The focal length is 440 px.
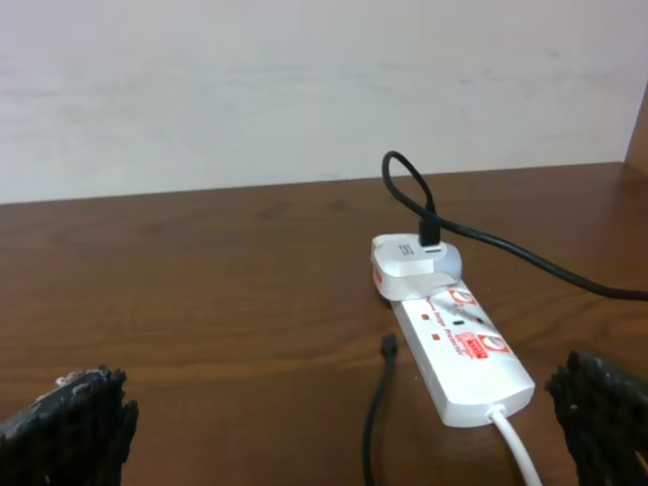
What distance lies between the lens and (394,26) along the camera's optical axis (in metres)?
0.539

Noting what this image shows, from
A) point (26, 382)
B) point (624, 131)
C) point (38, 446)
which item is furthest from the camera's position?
point (624, 131)

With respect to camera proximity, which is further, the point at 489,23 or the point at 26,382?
the point at 489,23

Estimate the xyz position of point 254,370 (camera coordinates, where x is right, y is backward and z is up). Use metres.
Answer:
(-0.049, -0.312, -0.091)

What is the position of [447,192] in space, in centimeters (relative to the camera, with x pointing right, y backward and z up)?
(16.0, -56.5, 6.5)

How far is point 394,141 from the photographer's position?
2.014 feet

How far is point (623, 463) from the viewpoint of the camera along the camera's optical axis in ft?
0.255

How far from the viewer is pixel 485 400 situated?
0.835ft

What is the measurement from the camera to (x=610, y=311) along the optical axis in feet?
1.182

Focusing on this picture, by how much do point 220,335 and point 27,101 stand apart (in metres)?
0.418

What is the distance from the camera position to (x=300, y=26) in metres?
0.526

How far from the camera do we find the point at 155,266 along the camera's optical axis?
0.423 meters

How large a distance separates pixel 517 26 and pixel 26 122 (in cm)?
63.2

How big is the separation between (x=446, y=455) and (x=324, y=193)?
368 millimetres

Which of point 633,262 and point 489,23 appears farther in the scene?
point 489,23

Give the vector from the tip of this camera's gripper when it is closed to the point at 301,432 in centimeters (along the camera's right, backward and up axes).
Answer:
(-1.4, -17.5, -8.2)

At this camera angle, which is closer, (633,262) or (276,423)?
(276,423)

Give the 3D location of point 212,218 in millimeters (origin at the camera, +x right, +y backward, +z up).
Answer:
(-128, -507, 29)

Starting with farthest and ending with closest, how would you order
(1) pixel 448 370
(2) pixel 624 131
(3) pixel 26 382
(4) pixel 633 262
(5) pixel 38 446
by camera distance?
(2) pixel 624 131 → (4) pixel 633 262 → (3) pixel 26 382 → (1) pixel 448 370 → (5) pixel 38 446

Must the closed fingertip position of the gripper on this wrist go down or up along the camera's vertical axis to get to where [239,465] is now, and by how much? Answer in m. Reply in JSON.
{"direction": "down", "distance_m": 0.094}

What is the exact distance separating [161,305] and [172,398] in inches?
4.07

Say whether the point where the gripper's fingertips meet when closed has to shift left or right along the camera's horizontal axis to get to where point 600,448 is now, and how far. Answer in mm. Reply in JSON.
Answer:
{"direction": "right", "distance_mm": 51}

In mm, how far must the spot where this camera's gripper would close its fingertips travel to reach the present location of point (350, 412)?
202

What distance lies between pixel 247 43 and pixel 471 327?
42.2 cm

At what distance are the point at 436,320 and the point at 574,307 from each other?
13.9 centimetres

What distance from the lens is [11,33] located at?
19.45 inches

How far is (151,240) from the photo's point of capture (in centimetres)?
46.6
